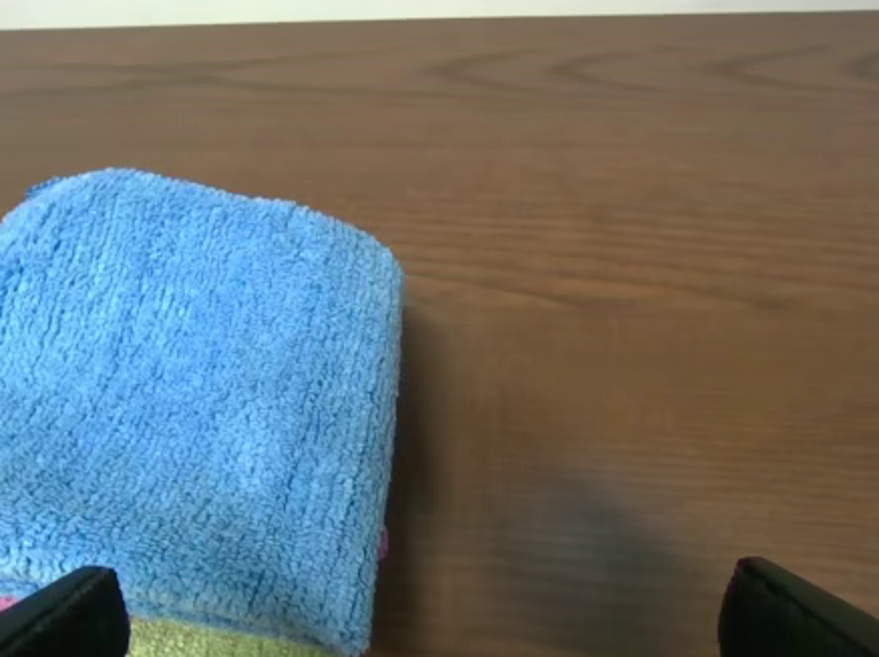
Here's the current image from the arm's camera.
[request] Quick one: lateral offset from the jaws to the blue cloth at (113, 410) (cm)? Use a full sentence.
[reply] Seen from the wrist camera, the blue cloth at (113, 410) is offset from the fingertips by 7.5 cm left.
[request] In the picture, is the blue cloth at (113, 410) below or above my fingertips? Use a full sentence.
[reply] The blue cloth at (113, 410) appears above the fingertips in the picture.
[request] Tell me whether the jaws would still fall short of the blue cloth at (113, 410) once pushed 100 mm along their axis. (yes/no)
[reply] no
